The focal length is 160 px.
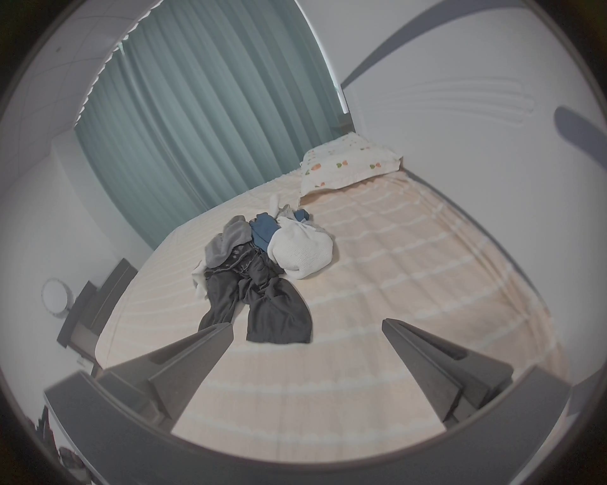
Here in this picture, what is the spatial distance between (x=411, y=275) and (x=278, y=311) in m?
0.274

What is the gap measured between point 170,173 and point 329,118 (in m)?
1.779

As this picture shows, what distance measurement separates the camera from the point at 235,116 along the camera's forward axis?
3.803 feet

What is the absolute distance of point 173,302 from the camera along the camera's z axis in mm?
509

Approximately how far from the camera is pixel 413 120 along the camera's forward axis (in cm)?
33.2

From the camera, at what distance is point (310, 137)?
1.326 metres

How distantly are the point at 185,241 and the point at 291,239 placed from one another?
0.998 meters

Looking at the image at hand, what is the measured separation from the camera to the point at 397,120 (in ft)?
1.339

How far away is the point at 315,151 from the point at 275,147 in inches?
24.04

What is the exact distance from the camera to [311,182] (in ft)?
2.076

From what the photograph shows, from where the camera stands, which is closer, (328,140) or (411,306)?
(411,306)

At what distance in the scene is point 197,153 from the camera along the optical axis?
1352 mm

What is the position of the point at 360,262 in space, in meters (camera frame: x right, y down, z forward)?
(0.124, 0.043, 0.343)

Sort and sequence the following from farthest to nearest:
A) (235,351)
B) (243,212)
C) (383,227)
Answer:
1. (243,212)
2. (383,227)
3. (235,351)

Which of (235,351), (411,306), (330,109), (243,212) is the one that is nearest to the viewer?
(411,306)

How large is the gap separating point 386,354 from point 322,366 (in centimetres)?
9.9

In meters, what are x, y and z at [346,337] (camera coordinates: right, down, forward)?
(0.071, 0.155, 0.241)

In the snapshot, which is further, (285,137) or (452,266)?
(285,137)

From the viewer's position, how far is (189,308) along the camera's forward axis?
44.9cm

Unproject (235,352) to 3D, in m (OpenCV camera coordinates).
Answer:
(-0.142, 0.230, 0.289)

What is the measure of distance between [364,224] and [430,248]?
17.9 centimetres

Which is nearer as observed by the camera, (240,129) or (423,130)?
(423,130)

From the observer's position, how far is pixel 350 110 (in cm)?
84.9
